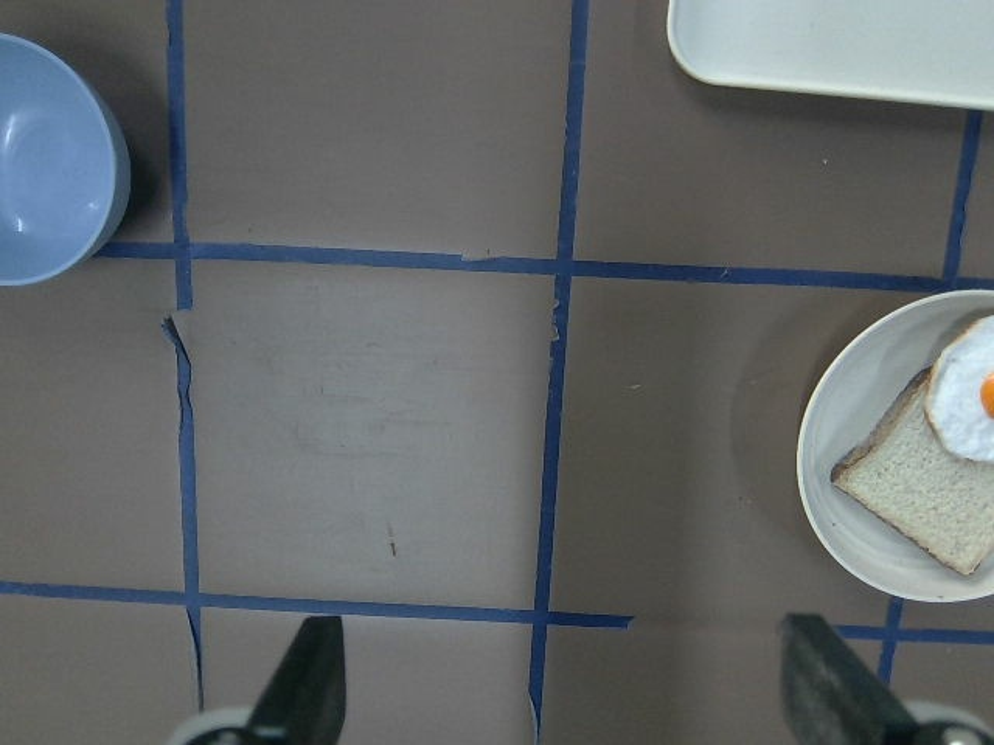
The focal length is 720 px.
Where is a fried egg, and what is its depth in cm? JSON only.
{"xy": [960, 384], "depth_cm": 43.2}
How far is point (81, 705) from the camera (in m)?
0.513
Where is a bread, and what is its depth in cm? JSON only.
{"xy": [929, 492], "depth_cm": 45.2}
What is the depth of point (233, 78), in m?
0.433
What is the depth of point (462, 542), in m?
0.485
